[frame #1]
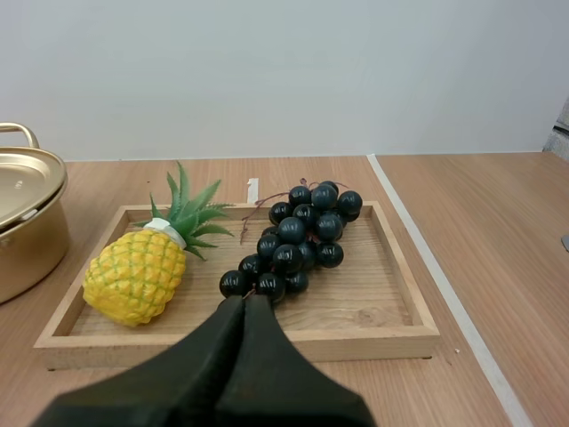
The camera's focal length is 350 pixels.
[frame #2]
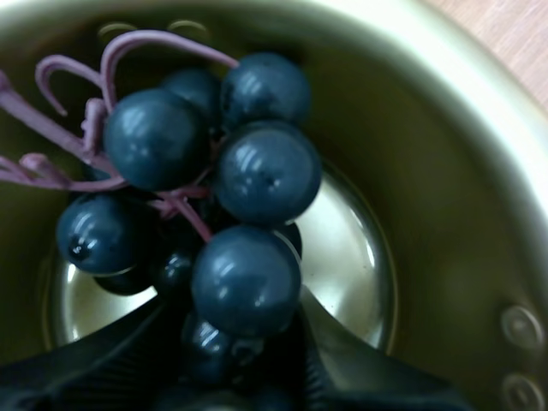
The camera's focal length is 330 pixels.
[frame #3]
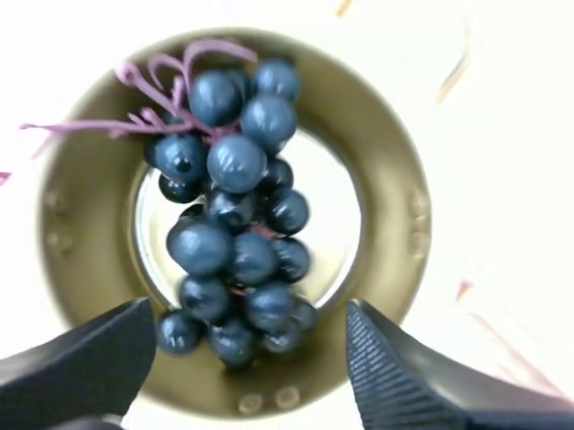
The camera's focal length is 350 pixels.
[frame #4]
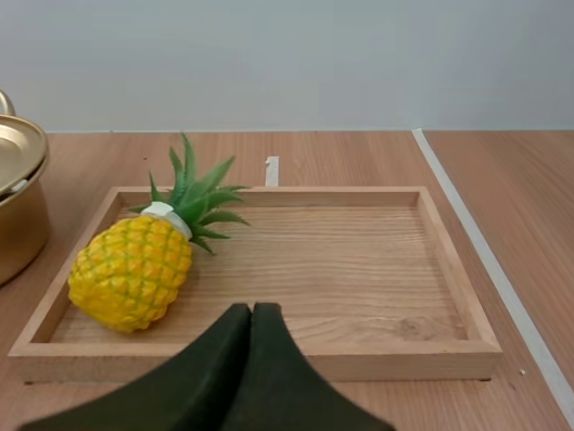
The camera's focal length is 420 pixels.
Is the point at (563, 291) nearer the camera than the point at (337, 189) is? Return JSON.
{"result": true}

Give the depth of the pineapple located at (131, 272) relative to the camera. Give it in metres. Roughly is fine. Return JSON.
{"result_m": 0.22}

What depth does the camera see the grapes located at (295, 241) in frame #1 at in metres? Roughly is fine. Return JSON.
{"result_m": 0.26}

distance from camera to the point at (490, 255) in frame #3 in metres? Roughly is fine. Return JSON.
{"result_m": 0.21}

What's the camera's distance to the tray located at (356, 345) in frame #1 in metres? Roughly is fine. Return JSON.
{"result_m": 0.23}

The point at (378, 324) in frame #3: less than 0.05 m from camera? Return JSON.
{"result": false}

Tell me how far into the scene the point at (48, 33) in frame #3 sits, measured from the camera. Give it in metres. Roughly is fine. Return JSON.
{"result_m": 0.20}

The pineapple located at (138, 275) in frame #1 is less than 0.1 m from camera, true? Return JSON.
{"result": false}

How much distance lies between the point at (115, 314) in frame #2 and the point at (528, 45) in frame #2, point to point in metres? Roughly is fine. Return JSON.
{"result_m": 0.20}

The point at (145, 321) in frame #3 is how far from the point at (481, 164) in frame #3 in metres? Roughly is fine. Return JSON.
{"result_m": 0.21}

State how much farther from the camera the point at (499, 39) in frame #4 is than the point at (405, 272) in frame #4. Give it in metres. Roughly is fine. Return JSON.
{"result_m": 0.13}

